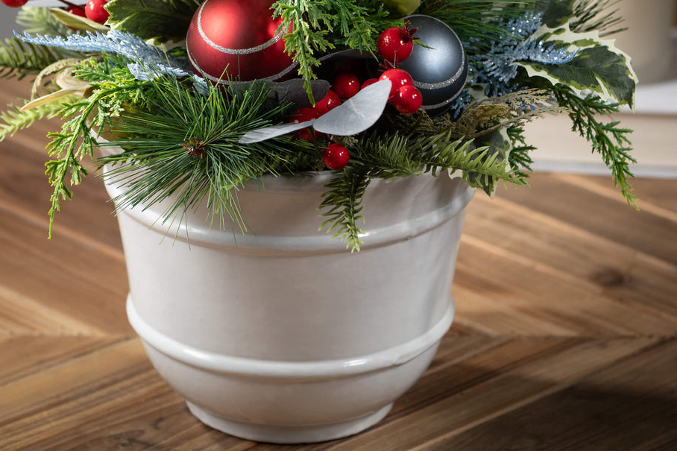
From where the picture was taken, the cedar foliage sprig at column 322, row 1 is about 63.7 cm away.
In reality, the white ceramic pot is 14.9 cm wide.
The shiny ball ornament at column 238, row 36 has a depth from the camera of 64.7 cm.
The vector from the cedar foliage sprig at column 322, row 1 to the evergreen sprig at column 602, row 135 has a length of 15.9 cm.
